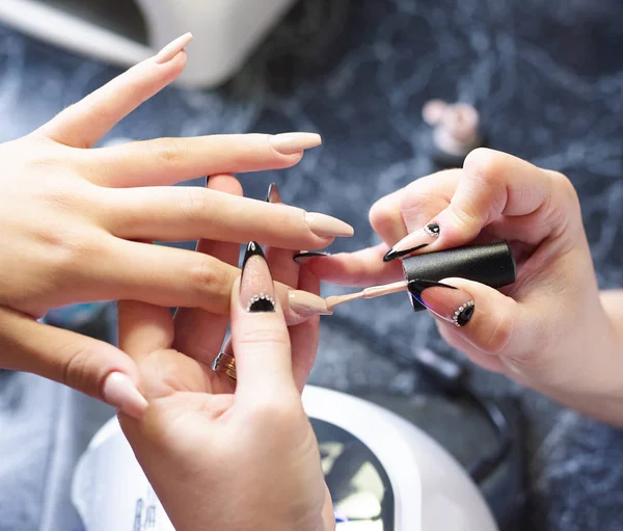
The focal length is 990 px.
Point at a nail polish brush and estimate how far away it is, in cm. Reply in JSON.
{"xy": [447, 266], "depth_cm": 32.3}
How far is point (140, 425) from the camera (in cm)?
29.5
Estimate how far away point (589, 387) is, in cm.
38.7
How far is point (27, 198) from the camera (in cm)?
32.3
